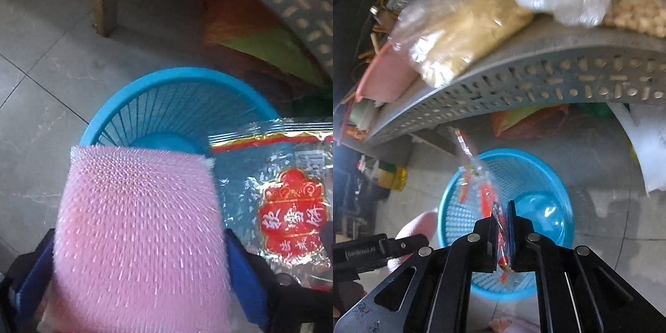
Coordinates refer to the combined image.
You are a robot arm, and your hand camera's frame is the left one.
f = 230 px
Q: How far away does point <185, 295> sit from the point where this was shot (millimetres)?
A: 93 millimetres
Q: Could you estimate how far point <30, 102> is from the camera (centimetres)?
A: 37.7 centimetres
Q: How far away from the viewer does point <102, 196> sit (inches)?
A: 4.4 inches
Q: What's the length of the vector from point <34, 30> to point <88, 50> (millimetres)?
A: 146 millimetres
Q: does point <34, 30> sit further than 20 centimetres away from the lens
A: Yes
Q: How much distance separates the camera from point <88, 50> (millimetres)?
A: 399 millimetres
